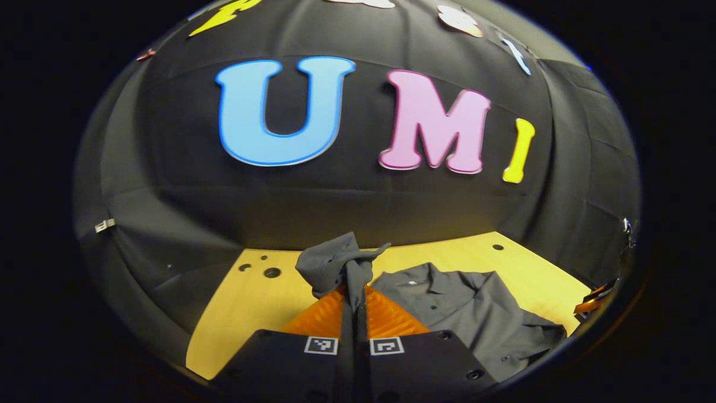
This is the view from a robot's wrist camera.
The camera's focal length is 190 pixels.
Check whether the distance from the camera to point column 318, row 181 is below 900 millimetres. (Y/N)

Y

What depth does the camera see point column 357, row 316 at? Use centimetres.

Looks like 9.2 centimetres.

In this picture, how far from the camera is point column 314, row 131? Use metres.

About 0.402 metres.

